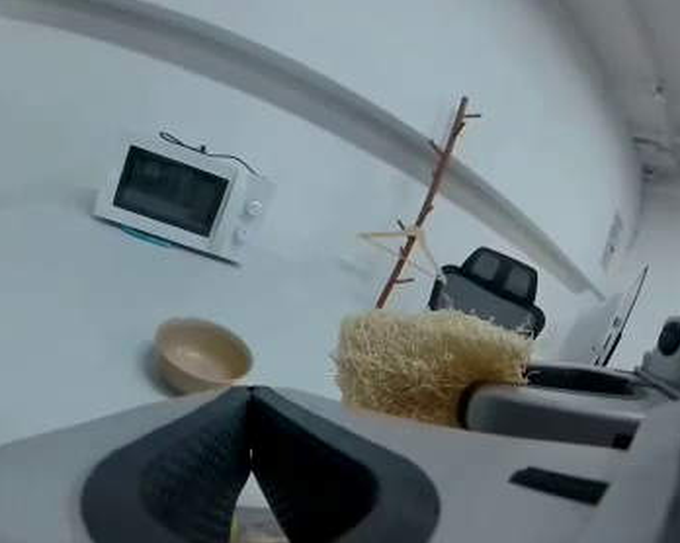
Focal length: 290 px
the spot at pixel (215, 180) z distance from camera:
66.1 cm.
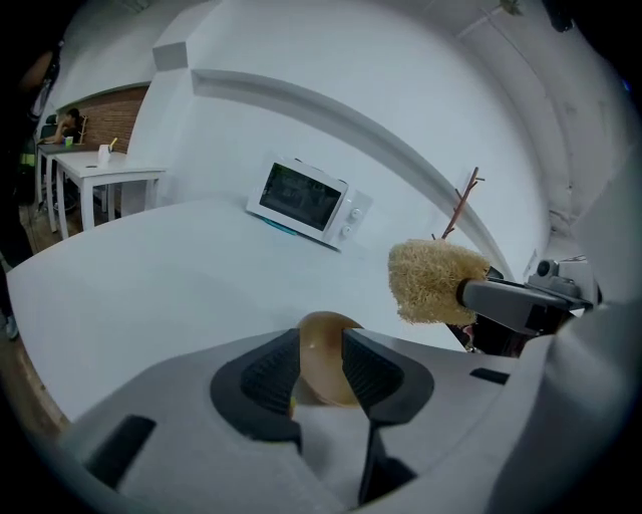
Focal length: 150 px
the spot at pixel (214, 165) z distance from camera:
83.1 cm.
